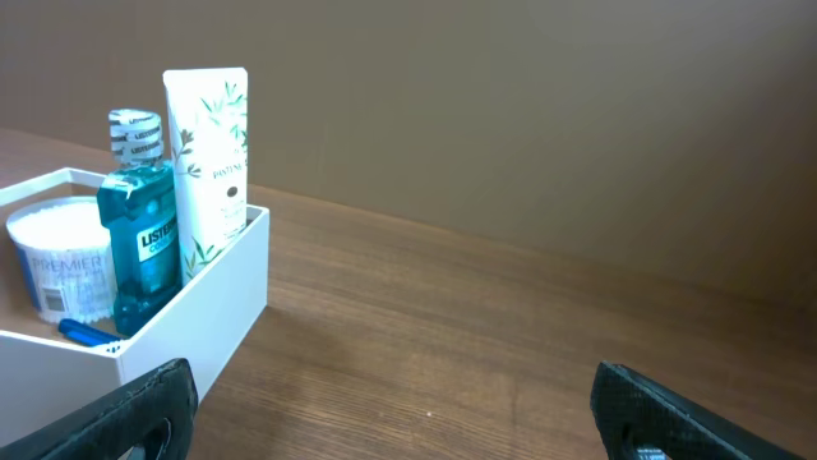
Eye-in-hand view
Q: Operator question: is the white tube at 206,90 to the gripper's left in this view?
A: Yes
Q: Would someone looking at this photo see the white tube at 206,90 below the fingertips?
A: No.
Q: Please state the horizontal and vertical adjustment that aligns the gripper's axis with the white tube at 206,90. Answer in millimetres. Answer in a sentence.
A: In the gripper's frame, pointing the fingers straight at the white tube at 206,90 calls for a shift of 133 millimetres left and 41 millimetres up.
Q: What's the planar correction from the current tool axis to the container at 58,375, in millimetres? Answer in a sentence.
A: In the gripper frame, pointing the fingers straight at the container at 58,375 calls for a shift of 165 millimetres left and 73 millimetres down.
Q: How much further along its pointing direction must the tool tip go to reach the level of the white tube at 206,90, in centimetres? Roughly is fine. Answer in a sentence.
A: Along where the gripper points, the separation between its tips and the white tube at 206,90 is 21 centimetres.
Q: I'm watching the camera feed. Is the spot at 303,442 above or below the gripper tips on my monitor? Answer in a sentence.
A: In the picture, the spot at 303,442 is below the gripper tips.
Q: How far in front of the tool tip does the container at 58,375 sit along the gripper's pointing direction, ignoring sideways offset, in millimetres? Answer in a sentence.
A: The gripper's remaining advance to be level with the container at 58,375 is 75 millimetres.
